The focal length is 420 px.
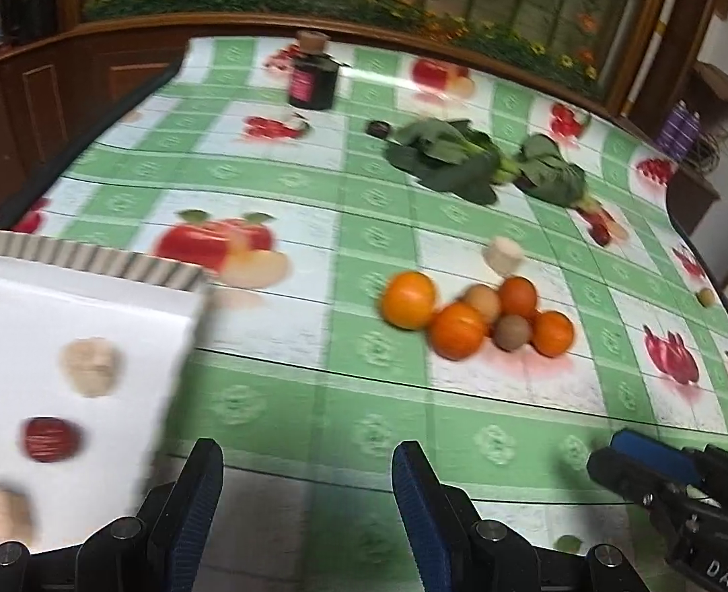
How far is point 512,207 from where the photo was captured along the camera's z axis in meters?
0.390

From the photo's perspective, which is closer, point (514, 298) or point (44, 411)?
point (44, 411)

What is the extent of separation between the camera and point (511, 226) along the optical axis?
14.18 inches

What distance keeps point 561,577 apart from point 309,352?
6.76 inches

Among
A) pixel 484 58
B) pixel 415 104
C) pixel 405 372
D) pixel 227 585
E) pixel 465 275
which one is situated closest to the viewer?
pixel 227 585

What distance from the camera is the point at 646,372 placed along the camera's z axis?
281mm

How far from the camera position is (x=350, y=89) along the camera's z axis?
50.9cm

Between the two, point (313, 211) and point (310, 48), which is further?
point (310, 48)

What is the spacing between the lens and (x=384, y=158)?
15.46 inches

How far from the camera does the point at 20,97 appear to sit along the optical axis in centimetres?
86.0

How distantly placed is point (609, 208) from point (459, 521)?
0.546 meters

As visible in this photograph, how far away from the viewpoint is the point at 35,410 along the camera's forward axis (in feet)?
0.475

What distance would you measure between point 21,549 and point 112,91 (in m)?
1.432

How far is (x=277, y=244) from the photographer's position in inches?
10.66

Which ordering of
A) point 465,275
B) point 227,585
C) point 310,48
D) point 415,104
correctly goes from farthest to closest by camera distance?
point 415,104, point 310,48, point 465,275, point 227,585

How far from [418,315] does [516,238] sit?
17.3 cm

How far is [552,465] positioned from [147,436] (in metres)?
0.212

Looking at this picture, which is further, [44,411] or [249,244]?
[249,244]

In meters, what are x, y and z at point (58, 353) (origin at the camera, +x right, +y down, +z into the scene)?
(-0.155, 0.025, 0.168)

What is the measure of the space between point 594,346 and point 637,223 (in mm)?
335

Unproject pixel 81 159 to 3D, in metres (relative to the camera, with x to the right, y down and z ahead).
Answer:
(-0.246, -0.134, 0.298)

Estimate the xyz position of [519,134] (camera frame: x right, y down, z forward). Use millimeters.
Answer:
(227, -235, 537)

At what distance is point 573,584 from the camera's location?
6.2 cm
